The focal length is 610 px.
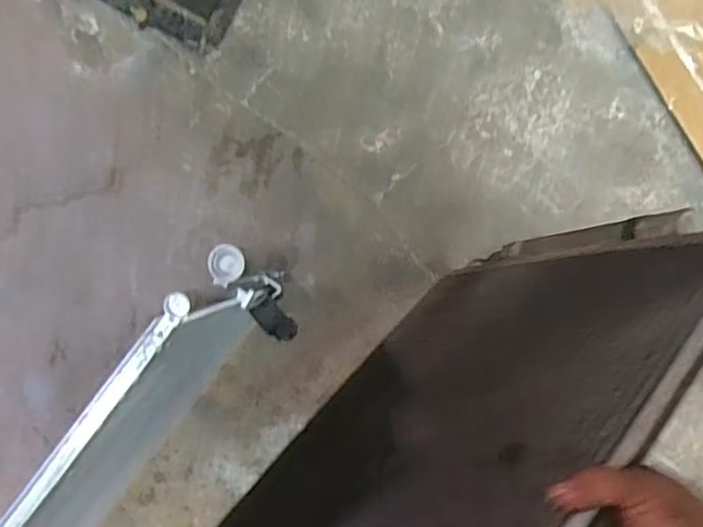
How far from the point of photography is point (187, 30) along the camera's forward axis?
90.4 centimetres

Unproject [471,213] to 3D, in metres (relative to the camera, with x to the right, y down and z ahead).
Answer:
(0.195, -0.082, 0.986)

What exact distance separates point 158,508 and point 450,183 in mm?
716

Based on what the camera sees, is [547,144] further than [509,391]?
Yes

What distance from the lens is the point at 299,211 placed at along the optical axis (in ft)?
3.223

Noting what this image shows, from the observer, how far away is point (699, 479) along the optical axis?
1059mm

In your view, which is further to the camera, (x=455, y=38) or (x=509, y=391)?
(x=455, y=38)

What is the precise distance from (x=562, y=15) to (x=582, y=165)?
241 mm

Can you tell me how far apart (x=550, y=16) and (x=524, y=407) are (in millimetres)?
695

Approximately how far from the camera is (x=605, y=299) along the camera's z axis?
55.9 centimetres

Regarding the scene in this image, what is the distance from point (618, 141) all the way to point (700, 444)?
1.795ft

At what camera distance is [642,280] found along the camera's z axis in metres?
0.551

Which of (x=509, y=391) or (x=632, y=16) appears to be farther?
(x=632, y=16)

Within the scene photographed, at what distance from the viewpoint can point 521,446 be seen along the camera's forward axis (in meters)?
0.510

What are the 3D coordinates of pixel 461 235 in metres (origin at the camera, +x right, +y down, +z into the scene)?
(0.179, -0.046, 0.989)

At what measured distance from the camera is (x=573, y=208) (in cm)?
100.4

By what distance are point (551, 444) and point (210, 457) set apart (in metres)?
0.672

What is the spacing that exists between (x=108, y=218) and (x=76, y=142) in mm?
130

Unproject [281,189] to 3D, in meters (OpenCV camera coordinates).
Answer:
(-0.113, -0.119, 0.978)

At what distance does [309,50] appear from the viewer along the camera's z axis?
0.954 meters

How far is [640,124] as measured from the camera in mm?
993
